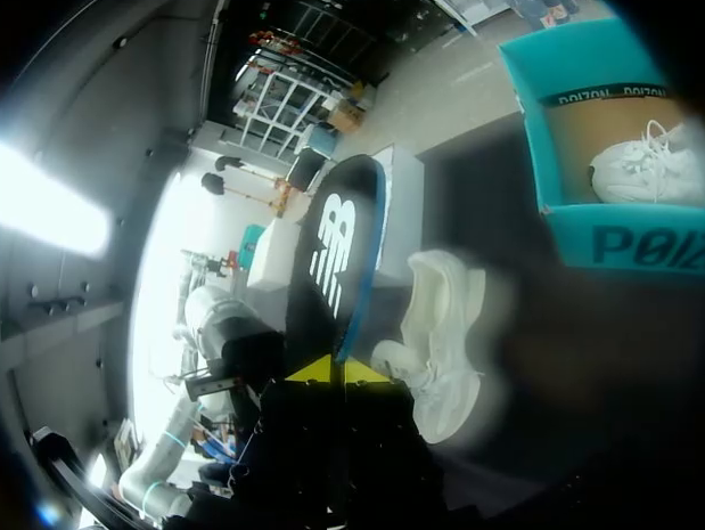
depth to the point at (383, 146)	86.8 inches
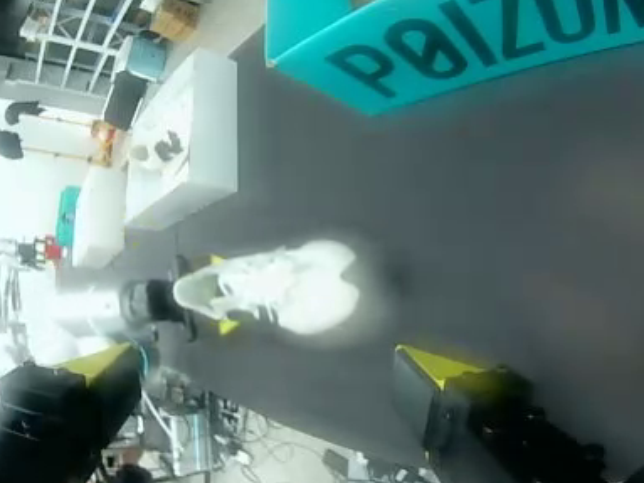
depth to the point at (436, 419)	3.0 inches
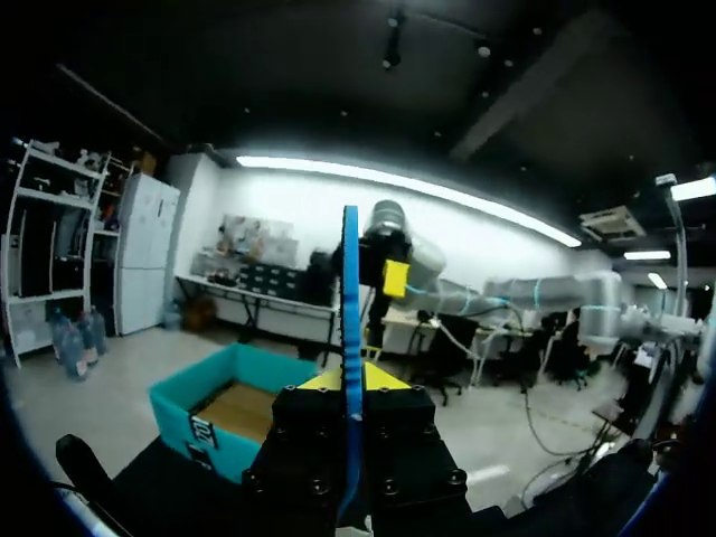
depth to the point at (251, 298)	123.2 inches
